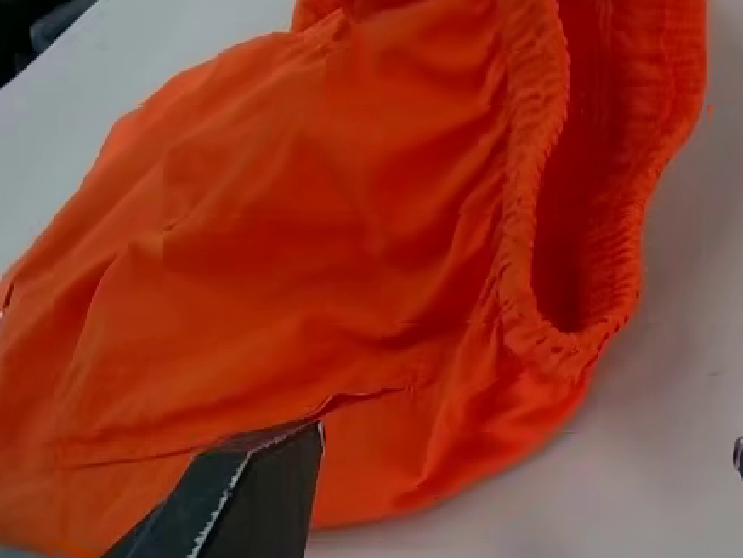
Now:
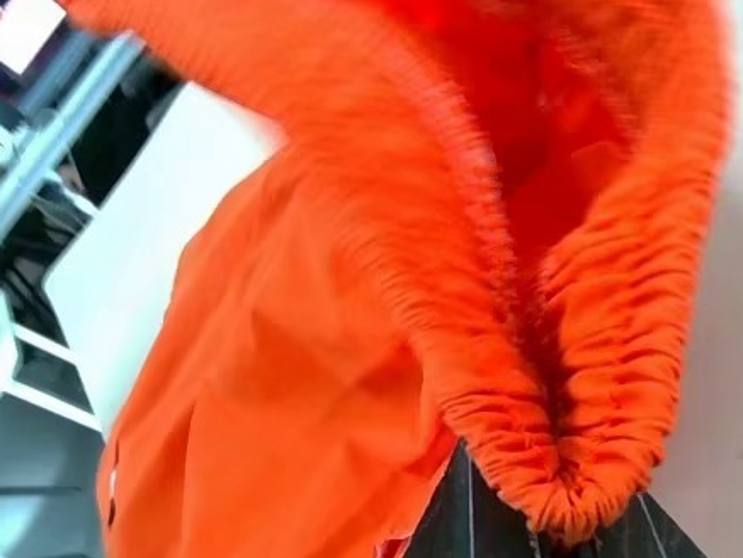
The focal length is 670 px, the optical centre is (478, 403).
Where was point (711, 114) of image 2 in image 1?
moved
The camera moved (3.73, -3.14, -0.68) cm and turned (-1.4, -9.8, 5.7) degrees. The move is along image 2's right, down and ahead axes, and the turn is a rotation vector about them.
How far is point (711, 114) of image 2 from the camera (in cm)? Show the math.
Same point in image 1: it moved, so can't triangulate
Depth by eye ≈ 7.6 cm
